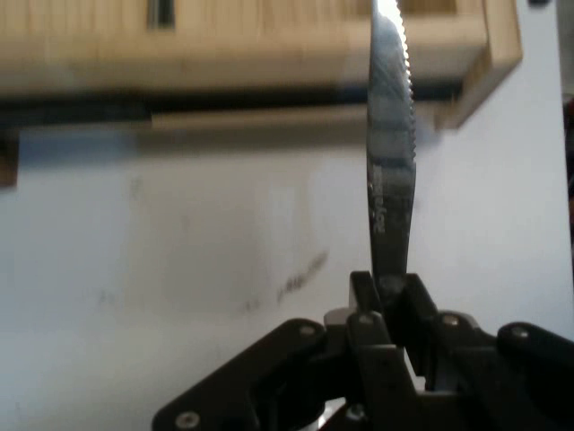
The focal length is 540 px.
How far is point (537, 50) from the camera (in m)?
0.391
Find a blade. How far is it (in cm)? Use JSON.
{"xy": [393, 135], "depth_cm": 16.4}
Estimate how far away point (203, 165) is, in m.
0.368
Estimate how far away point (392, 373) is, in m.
0.108
